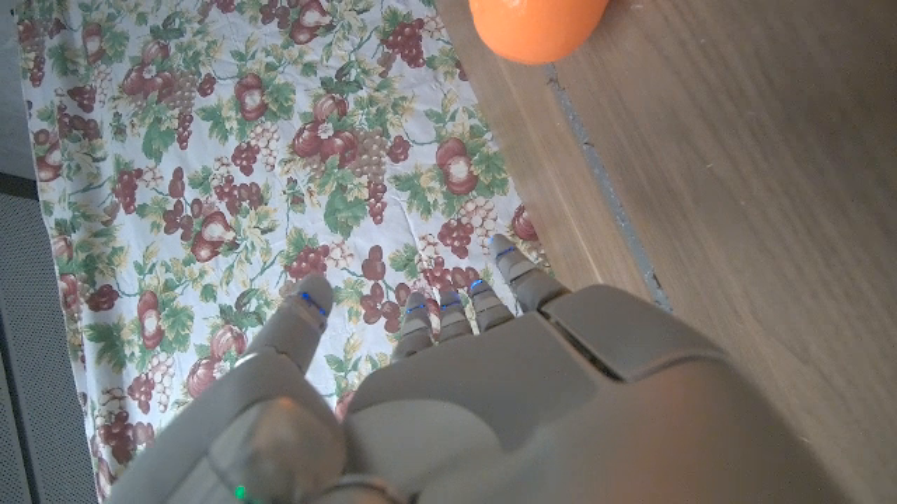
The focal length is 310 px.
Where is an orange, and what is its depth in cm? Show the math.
Location: (534, 30)
Edge pixels: (478, 32), (590, 32)
Span in pixels = 590 - 478 = 112 px
Actual span ≈ 5.8 cm
Distance from the camera = focal length * actual span / span in pixels = 310 * 5.8 / 112 = 16.1 cm
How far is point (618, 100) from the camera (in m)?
0.198
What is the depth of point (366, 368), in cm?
50.5
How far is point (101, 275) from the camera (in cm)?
58.6
